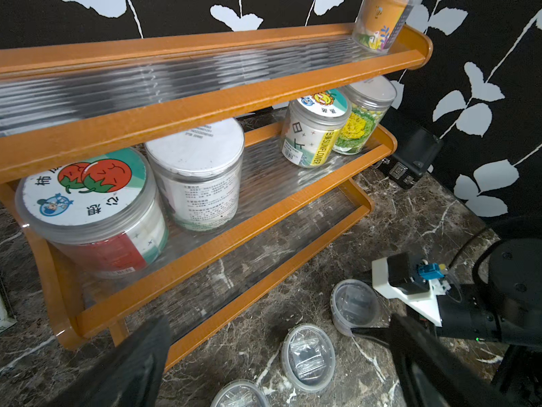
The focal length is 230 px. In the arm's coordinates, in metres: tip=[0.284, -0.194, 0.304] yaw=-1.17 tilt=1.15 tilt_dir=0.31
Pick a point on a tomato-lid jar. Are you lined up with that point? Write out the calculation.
Tomato-lid jar: pixel (83, 197)
Where the gripper would land if lowered straight down: (238, 372)
Error right in the image ≈ -0.130 m
Error up in the image ≈ 0.079 m
Image right, in the arm's axes = (cos(yaw), sin(yaw)) = (cos(-1.17), sin(-1.17)) = (0.390, -0.921)
Image up, in the arm's axes = (-sin(yaw), cos(yaw)) = (0.921, 0.390)
Move = error right × image right + error up × image up = -0.130 × (0.390, -0.921) + 0.079 × (0.921, 0.390) = (0.022, 0.151) m
Target = tip + move = (0.284, -0.194) + (0.022, 0.151) = (0.306, -0.043) m
Length of the move = √(0.022² + 0.151²) = 0.153 m
Lined up (within 0.02 m)? 0.153 ≥ 0.02, so no
